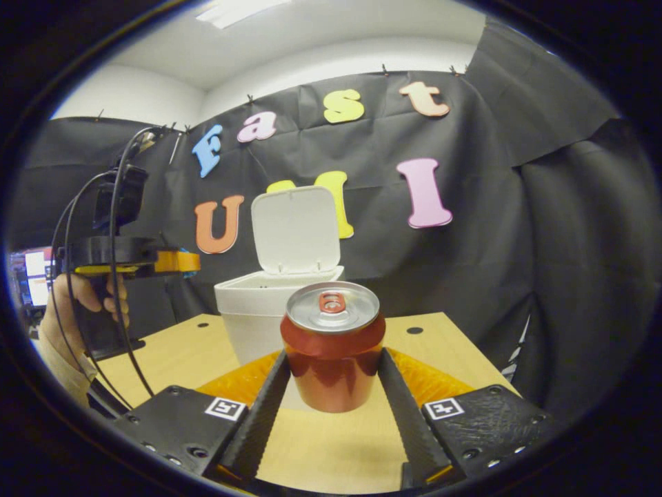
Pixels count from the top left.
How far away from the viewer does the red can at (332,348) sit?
That's 98 mm.
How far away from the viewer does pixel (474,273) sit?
That's 695 mm.
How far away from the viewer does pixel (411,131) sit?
That's 760 mm.
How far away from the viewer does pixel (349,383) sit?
That's 105 mm.
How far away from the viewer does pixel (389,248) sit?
That's 792 mm.
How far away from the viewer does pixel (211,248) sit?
That's 985 mm.
